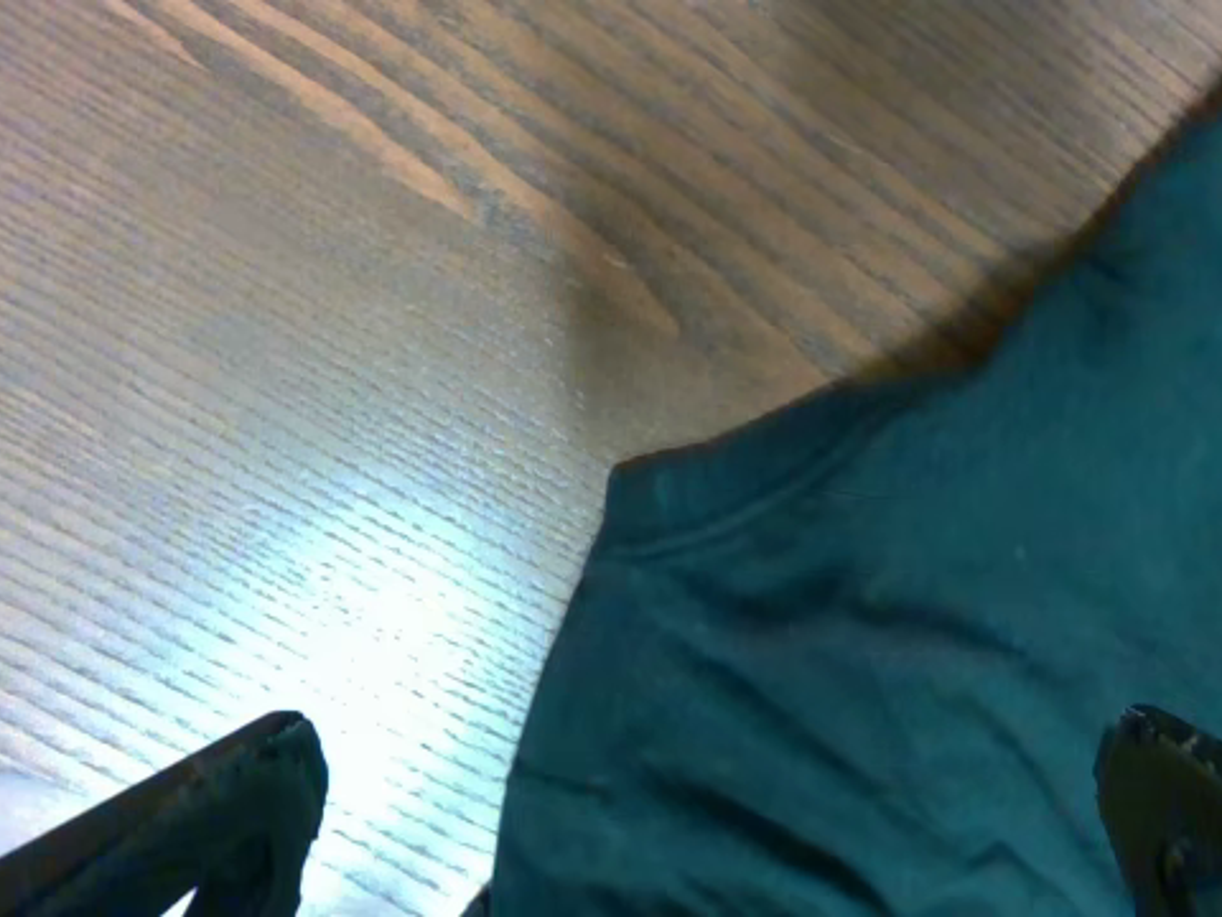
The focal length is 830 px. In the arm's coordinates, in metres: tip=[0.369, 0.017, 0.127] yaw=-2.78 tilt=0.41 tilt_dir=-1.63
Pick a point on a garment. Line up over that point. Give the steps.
Garment: at (1179, 518)
Spot straight below the gripper: (624, 539)
Gap right in the picture ≈ 0.171 m
Gap up in the picture ≈ 0.003 m
Picture right, in the arm's axes = (cos(yaw), sin(yaw)) = (cos(-2.78), sin(-2.78)) = (-0.935, -0.354)
Picture up, in the arm's axes = (-sin(yaw), cos(yaw)) = (0.354, -0.935)
Move = gap right · picture right + gap up · picture up = 0.171 · (-0.935, -0.354) + 0.003 · (0.354, -0.935) = (-0.159, -0.063) m
Goal = tip + move = (0.369, 0.017) + (-0.159, -0.063) = (0.210, -0.046) m
Length of the move = √((-0.159)² + (-0.063)²) = 0.171 m
Lined up already (within 0.02 m)? 0.171 ≥ 0.02, so no
